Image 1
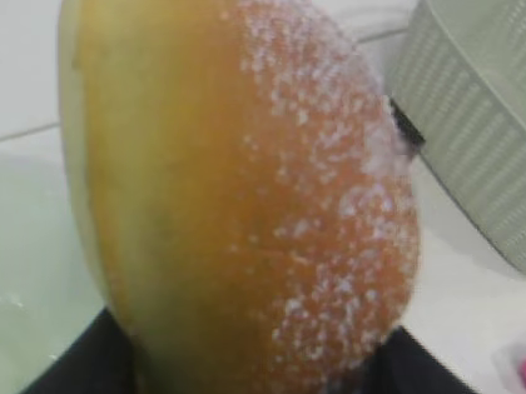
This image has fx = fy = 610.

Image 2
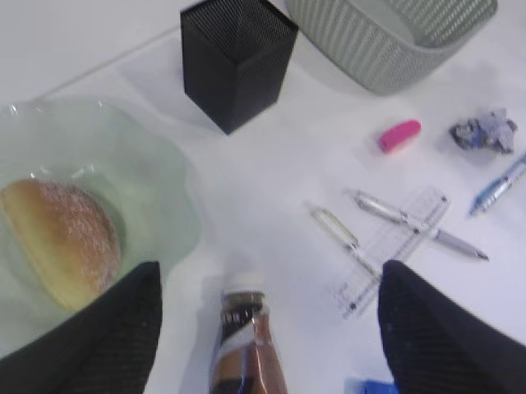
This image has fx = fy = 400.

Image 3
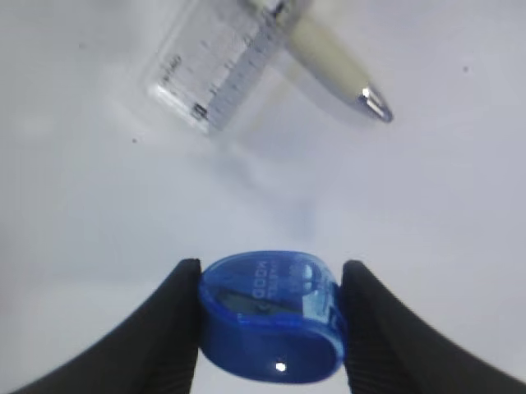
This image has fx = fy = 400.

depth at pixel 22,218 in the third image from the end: 12.0 in
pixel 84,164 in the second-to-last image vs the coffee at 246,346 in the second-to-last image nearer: The coffee at 246,346 in the second-to-last image
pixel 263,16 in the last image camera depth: 5.3 in
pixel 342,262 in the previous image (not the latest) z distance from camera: 14.7 in
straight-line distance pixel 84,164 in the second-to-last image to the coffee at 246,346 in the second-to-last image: 8.4 in
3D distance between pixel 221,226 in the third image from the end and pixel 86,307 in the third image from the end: 9.8 in
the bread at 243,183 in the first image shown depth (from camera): 3.2 in
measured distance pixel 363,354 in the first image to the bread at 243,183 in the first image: 1.3 in
